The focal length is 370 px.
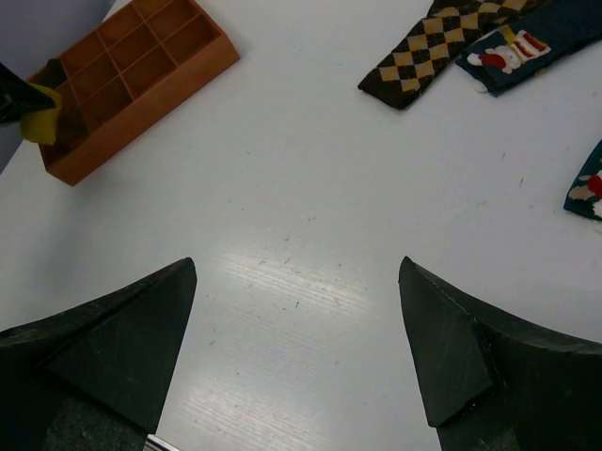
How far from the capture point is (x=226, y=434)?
0.375 meters

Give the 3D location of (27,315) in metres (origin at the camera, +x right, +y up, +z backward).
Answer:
(-0.401, -0.131, -0.522)

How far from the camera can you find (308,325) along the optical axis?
0.394 metres

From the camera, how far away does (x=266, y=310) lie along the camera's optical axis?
1.361ft

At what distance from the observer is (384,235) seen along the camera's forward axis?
1.339 ft

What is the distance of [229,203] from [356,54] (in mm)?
280

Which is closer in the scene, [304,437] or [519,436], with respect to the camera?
[519,436]

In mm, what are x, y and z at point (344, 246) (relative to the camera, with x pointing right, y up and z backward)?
(40, -26, -417)

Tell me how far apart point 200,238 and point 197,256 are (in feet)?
0.080

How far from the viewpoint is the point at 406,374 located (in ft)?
1.138

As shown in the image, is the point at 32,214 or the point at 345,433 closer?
the point at 345,433

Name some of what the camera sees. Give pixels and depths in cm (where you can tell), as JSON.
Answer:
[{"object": "brown-and-tan argyle sock", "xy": [428, 49], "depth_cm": 47.6}, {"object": "tray", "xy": [141, 89]}]

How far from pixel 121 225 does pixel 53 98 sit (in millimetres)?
227

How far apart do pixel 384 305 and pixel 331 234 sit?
101mm

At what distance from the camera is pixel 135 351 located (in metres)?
0.099

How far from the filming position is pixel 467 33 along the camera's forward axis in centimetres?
46.7

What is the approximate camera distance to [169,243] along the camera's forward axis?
0.494 meters

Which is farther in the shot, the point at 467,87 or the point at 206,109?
the point at 206,109
